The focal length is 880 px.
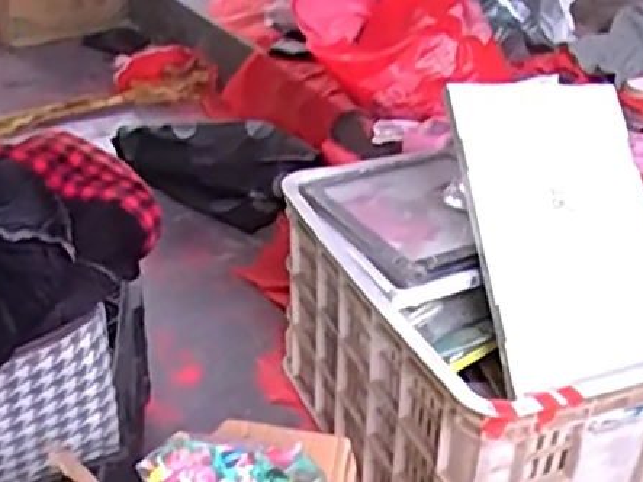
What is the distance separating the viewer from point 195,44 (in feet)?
6.731

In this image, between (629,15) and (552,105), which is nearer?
(552,105)

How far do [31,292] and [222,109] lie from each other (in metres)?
1.389

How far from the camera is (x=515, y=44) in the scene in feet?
5.849

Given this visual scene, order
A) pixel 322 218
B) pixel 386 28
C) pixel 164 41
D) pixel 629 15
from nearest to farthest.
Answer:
1. pixel 322 218
2. pixel 386 28
3. pixel 629 15
4. pixel 164 41

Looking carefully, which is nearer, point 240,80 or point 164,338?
point 164,338

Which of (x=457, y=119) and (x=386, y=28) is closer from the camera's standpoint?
(x=457, y=119)

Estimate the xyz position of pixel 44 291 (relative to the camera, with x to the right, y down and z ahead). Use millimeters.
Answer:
(-223, 40, 711)

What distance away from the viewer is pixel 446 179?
1.128 meters

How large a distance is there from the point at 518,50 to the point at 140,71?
0.896 meters

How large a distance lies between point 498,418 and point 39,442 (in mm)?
413

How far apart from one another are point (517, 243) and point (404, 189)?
0.231 metres

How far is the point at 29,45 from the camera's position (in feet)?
7.509

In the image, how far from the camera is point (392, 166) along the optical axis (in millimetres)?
1199

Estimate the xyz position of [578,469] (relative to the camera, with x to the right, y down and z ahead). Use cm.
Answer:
(25.6, 22.8, 88.2)

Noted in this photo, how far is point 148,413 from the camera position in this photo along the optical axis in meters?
1.225

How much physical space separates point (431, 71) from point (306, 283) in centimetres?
52.7

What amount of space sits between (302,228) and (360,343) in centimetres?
19.5

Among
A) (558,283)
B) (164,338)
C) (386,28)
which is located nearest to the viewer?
(558,283)

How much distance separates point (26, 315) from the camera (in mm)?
700

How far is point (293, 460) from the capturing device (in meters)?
0.713

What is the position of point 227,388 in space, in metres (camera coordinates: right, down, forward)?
(-0.136, 0.212, 1.271)

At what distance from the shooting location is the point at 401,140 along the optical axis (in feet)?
5.004
